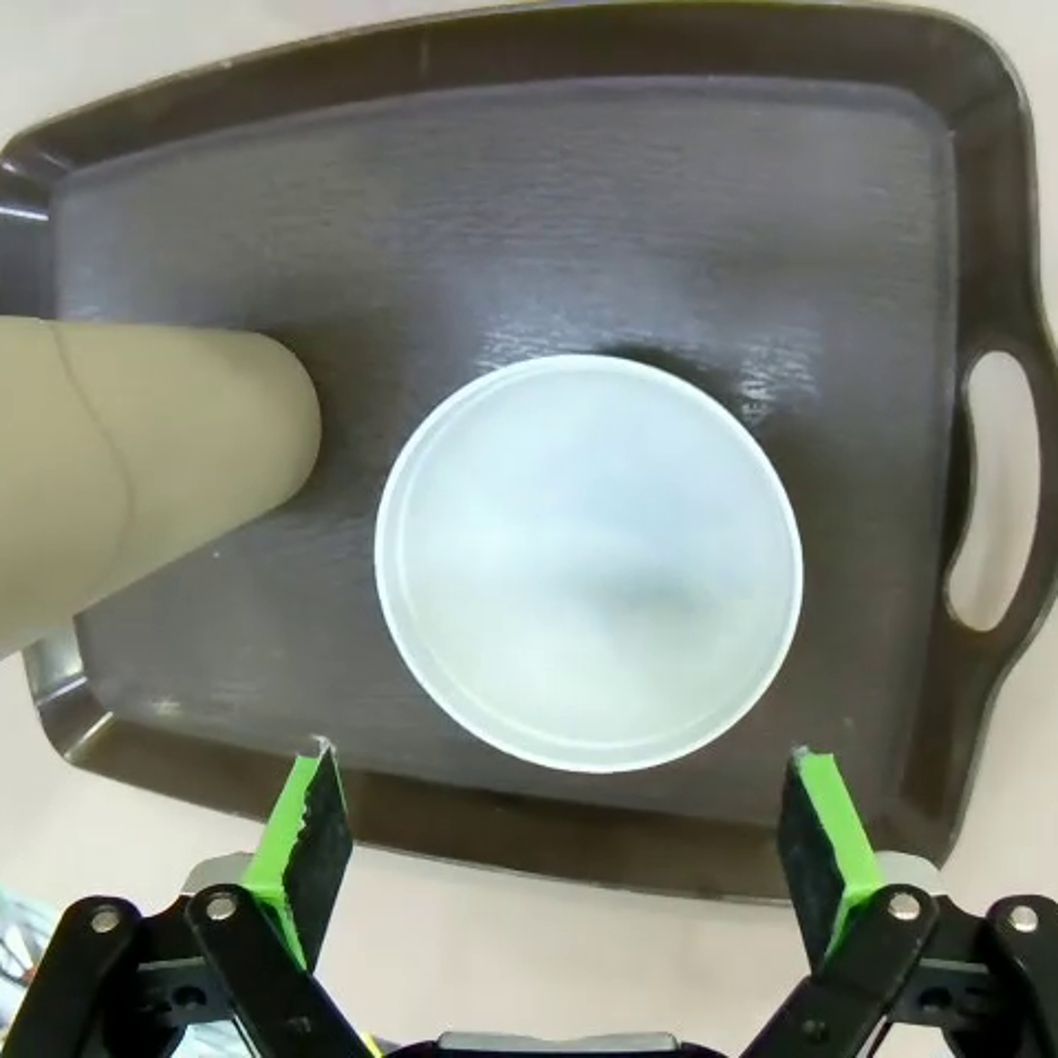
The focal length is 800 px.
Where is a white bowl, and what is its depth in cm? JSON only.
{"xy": [587, 563], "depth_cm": 25.6}
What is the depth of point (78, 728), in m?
0.330
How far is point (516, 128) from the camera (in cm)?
22.6
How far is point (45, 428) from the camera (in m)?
0.141
